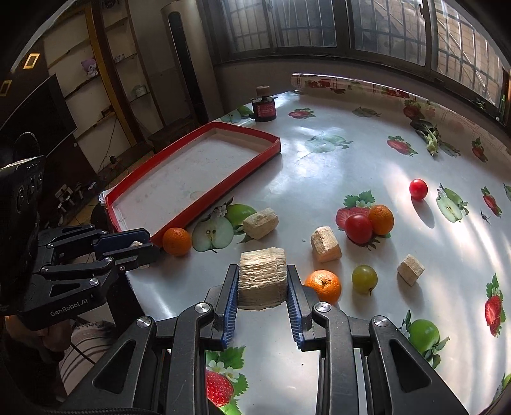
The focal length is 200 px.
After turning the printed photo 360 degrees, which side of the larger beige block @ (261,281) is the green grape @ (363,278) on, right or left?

Right

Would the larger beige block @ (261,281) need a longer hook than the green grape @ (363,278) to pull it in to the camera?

No

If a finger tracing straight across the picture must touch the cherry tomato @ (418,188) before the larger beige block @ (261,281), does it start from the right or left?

Right

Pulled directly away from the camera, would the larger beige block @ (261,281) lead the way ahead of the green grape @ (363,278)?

No

